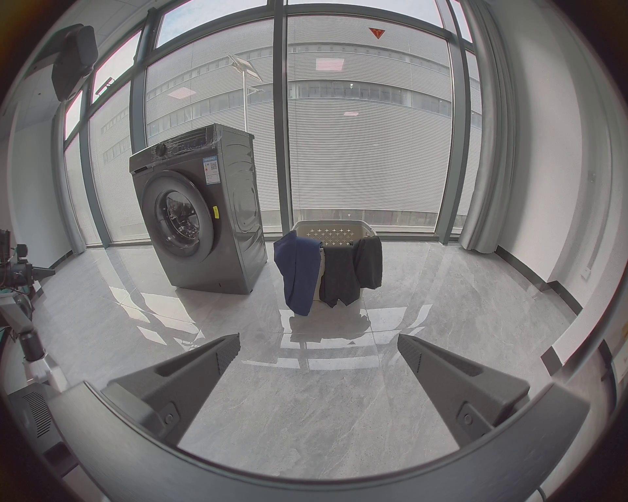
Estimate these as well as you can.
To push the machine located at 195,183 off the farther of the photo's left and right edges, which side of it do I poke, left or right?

left

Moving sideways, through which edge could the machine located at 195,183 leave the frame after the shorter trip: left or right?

left

